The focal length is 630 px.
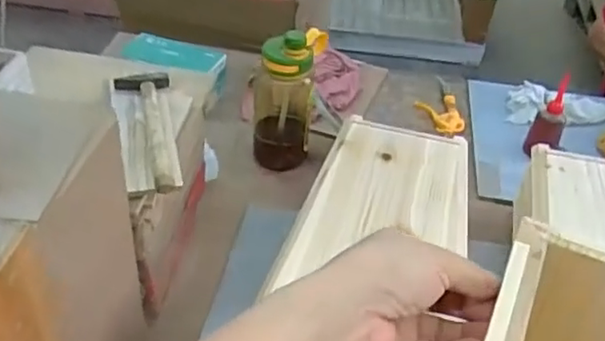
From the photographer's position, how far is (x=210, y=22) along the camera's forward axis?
1.518 m

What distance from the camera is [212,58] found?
1.285 m

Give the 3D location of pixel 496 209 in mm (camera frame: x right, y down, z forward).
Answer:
(330, 66, 1077)

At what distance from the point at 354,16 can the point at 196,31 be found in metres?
1.390

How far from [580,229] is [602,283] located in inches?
20.17

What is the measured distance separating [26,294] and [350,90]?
0.920 meters

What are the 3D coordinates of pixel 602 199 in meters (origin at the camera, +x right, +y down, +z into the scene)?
(0.430, 0.042, 0.911)

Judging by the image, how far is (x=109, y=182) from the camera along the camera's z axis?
0.647 metres

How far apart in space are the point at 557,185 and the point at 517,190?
179 mm

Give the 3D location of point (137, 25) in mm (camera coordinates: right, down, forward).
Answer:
(-391, -344, 1500)

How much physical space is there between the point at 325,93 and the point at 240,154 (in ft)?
0.768

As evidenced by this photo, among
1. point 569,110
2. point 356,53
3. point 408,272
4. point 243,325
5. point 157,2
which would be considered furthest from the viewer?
point 356,53

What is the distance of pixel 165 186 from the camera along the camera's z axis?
2.392 feet

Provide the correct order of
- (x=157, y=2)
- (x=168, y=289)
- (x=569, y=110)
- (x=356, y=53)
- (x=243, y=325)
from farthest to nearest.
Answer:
(x=356, y=53)
(x=157, y=2)
(x=569, y=110)
(x=168, y=289)
(x=243, y=325)

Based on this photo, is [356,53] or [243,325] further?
[356,53]

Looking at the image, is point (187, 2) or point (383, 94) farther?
point (187, 2)

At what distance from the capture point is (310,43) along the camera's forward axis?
40.98 inches

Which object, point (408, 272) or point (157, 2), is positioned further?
point (157, 2)

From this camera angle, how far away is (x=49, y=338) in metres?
0.551

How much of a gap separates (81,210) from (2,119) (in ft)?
0.349

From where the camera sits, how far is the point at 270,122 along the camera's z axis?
1.117m

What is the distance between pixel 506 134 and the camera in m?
1.250

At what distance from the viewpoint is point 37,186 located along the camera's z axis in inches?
22.10
